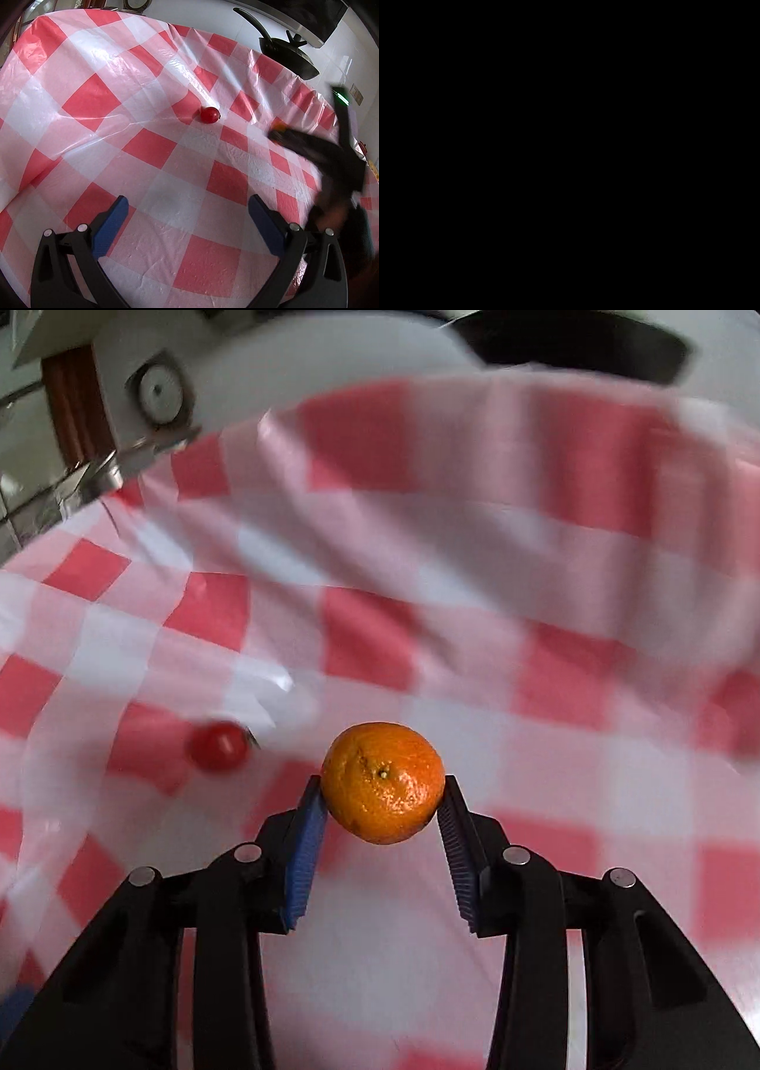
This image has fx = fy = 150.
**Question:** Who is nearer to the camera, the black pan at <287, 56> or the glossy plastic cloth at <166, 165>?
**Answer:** The glossy plastic cloth

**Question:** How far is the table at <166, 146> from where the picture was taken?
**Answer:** 19.8 cm

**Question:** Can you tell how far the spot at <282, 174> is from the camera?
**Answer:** 23.9 cm

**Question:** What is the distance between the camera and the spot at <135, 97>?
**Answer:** 17.0 cm

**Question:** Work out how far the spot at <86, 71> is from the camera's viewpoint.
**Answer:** 10.7 cm

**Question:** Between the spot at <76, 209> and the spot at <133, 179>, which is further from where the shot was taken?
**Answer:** The spot at <133, 179>

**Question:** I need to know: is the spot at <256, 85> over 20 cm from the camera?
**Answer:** Yes

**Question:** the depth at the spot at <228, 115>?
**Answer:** 31.3 cm

